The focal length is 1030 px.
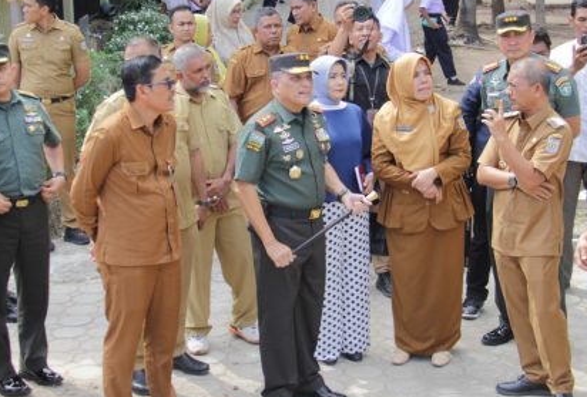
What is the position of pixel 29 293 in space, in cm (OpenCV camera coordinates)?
(-136, 49, 532)

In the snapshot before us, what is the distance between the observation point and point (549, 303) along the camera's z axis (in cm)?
503

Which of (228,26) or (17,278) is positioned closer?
(17,278)

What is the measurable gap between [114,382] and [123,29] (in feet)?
31.7

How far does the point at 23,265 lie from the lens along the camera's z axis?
17.2ft

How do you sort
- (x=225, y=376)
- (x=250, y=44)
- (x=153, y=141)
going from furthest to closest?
1. (x=250, y=44)
2. (x=225, y=376)
3. (x=153, y=141)

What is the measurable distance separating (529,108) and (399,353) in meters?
1.64

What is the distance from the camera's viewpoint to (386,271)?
271 inches

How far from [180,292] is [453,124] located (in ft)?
5.80

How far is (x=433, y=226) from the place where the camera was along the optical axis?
5584mm

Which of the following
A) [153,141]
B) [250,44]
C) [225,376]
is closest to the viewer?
[153,141]

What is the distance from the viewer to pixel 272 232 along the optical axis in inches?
196

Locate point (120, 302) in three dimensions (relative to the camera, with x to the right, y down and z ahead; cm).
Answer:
(-76, 46, 456)

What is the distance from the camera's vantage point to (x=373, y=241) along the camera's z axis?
22.1 feet

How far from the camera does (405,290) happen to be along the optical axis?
5721 mm

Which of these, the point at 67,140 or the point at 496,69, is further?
the point at 67,140

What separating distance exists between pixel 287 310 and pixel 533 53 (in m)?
2.34

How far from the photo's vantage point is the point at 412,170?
550cm

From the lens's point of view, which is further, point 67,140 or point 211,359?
point 67,140

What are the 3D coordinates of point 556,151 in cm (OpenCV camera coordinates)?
(126, -23, 494)

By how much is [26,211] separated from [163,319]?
1.00m

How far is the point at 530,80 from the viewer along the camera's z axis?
4.86 metres

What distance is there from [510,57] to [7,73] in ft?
8.86
